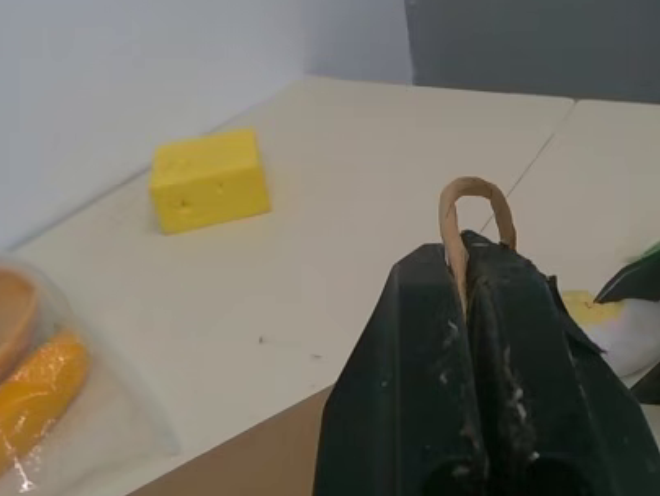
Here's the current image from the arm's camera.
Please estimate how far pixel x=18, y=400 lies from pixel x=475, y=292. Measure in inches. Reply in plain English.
Taking depth into account, pixel x=18, y=400 and pixel x=475, y=292 are 15.4 inches apart.

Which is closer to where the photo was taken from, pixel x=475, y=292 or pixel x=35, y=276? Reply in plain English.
Out of pixel x=475, y=292 and pixel x=35, y=276, closest to the camera is pixel x=475, y=292.

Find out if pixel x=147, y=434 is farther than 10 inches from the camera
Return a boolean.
true

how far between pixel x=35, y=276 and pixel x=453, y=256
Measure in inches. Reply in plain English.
In the real scene, pixel x=35, y=276 and pixel x=453, y=256 are separated by 21.1 inches, point to point.

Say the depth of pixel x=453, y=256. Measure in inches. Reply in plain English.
Measured from the camera, pixel x=453, y=256 is 3.4 inches away.

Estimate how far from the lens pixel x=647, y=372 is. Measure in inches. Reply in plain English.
Relative to the camera, pixel x=647, y=372 sits at a depth of 12.8 inches.

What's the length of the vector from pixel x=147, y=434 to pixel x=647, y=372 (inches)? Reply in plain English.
Pixel x=147, y=434 and pixel x=647, y=372 sit about 11.2 inches from each other.

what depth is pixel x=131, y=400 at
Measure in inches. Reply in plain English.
By my estimate, pixel x=131, y=400 is 16.7 inches from the camera.

